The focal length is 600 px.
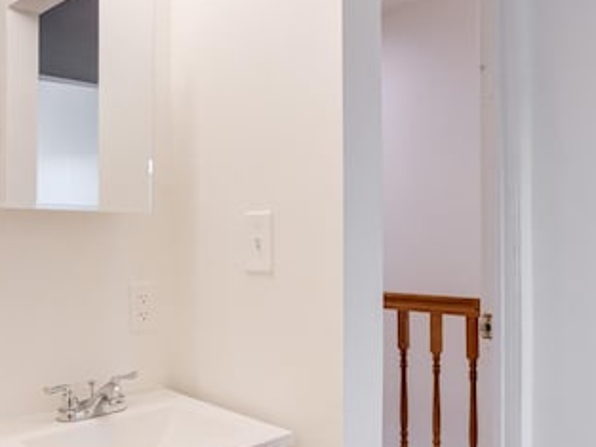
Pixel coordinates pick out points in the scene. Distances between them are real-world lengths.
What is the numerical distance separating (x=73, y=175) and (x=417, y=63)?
2.65 m

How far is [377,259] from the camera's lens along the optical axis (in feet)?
4.11

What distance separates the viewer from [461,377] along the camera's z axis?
3202 mm

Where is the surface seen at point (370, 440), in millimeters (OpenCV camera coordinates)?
(143, 441, 1232)

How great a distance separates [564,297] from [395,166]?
1.77 metres

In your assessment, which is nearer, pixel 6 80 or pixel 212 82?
pixel 6 80

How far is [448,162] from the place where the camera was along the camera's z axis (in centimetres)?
337

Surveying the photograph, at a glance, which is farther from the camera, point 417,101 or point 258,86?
point 417,101

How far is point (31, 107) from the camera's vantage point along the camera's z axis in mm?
1241

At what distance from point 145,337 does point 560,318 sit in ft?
4.19

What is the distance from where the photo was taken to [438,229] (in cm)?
340

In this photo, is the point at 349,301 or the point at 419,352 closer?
the point at 349,301

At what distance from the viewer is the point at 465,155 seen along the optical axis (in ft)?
10.8

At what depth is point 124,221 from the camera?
146cm

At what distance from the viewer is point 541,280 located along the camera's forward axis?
1.99 meters

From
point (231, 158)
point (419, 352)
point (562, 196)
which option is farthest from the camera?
point (419, 352)

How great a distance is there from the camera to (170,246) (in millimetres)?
1554

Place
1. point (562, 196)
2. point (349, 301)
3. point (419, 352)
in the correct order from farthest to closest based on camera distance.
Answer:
point (419, 352), point (562, 196), point (349, 301)

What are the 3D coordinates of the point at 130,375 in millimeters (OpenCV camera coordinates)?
(-395, 358, 1371)

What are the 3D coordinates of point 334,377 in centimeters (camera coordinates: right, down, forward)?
(7, 31, 120)

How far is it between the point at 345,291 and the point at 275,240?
21 centimetres

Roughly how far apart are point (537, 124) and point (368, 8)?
0.99 m

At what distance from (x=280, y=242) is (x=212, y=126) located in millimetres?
368
